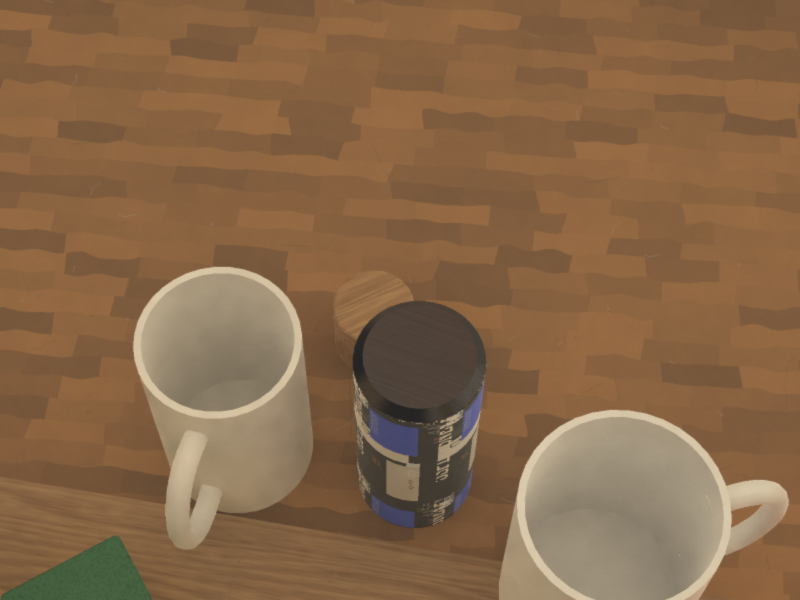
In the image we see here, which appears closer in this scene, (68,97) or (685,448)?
(685,448)

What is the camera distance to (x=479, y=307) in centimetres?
79.0

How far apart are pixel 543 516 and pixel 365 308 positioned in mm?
126

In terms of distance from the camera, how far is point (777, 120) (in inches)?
33.11

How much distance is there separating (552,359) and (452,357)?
0.516 feet

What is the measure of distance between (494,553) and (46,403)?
22.5 cm

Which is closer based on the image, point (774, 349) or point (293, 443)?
point (293, 443)

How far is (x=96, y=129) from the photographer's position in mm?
835

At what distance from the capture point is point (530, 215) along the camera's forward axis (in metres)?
0.81

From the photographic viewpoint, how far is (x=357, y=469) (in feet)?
2.39

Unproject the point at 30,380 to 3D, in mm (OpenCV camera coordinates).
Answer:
(-178, 39, 770)

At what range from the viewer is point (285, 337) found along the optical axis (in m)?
0.70

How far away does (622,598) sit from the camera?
0.72m

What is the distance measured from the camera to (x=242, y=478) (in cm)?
70.1

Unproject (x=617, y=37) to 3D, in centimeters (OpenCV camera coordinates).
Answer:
(11.8, -14.2, 86.5)

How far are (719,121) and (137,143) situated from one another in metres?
0.30

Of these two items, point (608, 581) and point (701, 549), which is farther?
point (608, 581)

